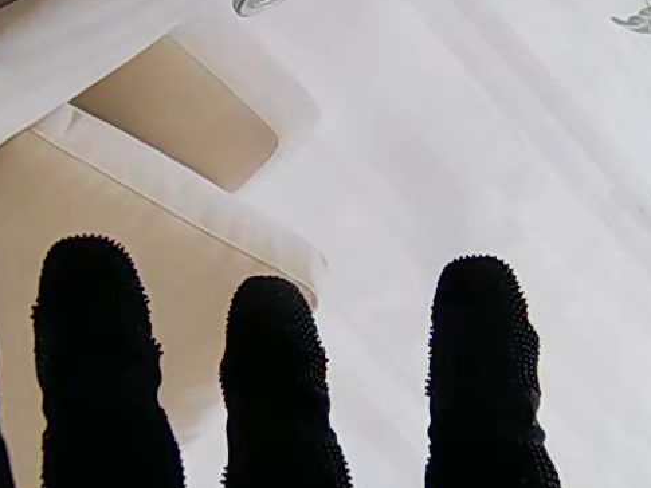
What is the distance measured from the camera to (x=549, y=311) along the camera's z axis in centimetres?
60.0

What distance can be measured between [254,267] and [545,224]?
266 millimetres

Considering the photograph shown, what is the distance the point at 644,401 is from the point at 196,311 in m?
0.38

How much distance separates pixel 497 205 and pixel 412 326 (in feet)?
0.45

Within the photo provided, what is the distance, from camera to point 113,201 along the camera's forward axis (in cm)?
47.0

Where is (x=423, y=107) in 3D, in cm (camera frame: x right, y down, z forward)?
(7.7, -10.8, 60.9)

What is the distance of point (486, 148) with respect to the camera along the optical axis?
626mm

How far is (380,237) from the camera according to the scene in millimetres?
551

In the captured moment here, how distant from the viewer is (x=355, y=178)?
1.831 ft

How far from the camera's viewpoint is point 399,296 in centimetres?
54.3

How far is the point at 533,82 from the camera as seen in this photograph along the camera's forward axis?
0.68 m

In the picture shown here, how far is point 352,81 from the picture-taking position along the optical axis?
0.59 metres

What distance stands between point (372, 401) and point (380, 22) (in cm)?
31.0

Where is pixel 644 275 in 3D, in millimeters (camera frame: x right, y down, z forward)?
(275, 29, 661)

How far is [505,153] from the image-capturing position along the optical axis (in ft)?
2.08

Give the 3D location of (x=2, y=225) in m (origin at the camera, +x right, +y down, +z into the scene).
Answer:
(-0.198, -0.011, 0.435)

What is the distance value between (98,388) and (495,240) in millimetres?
516
